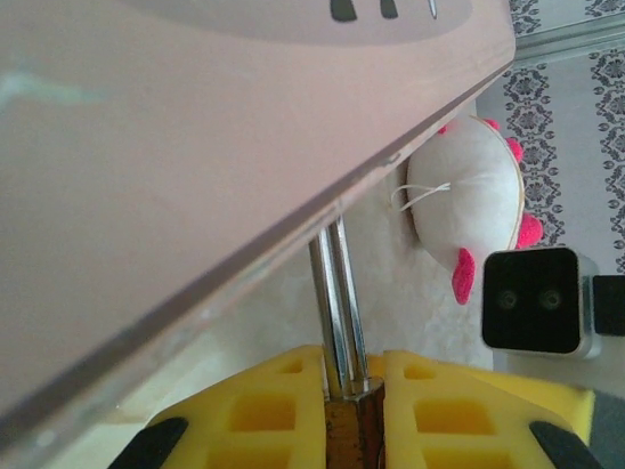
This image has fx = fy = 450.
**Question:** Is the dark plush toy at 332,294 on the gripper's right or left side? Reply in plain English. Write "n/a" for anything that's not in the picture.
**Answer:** n/a

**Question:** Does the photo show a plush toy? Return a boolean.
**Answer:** true

